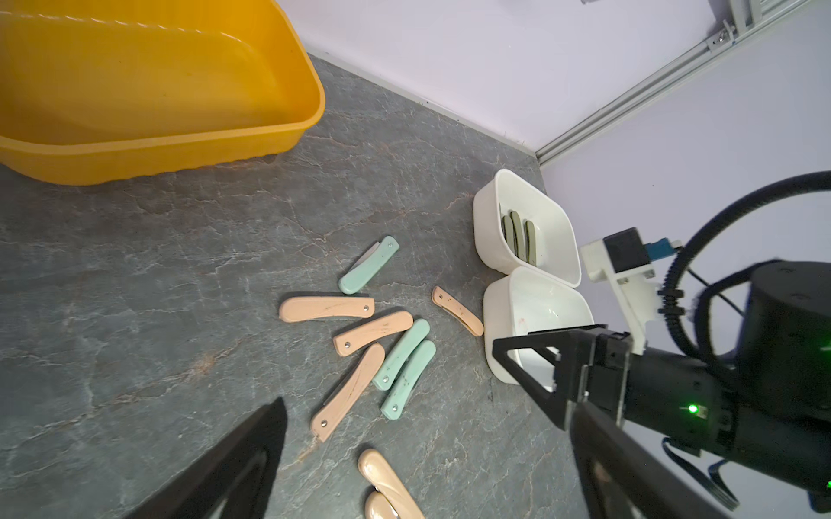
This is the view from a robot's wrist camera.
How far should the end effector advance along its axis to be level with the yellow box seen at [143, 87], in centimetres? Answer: 23.8
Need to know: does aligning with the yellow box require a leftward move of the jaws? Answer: Yes.
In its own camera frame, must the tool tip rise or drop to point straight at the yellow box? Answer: up
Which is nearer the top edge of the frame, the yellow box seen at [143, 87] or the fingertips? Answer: The yellow box seen at [143, 87].
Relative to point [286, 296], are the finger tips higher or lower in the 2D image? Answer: Lower.
